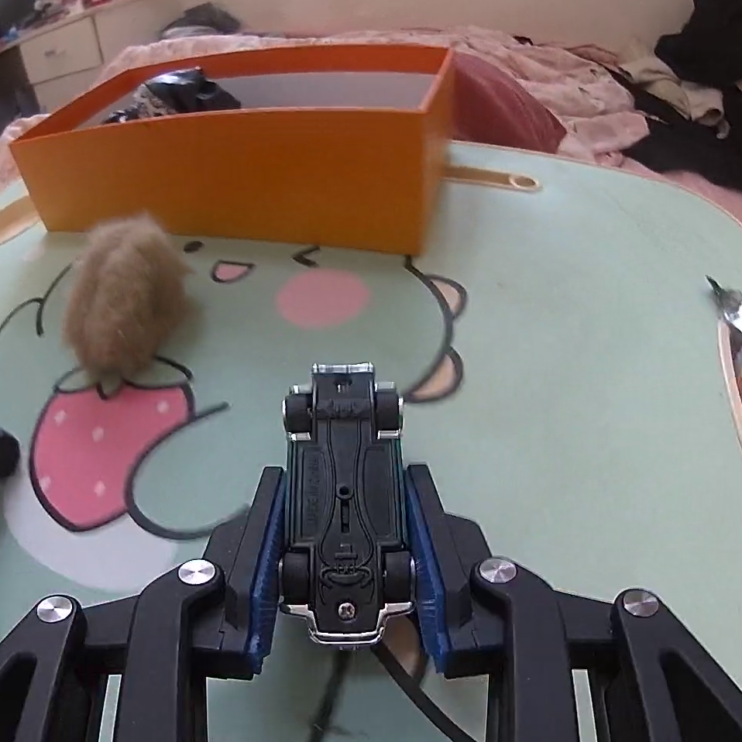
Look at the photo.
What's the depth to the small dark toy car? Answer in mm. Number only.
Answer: 115
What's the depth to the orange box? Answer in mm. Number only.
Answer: 198
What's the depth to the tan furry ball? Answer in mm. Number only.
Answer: 149
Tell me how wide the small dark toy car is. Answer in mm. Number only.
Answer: 27
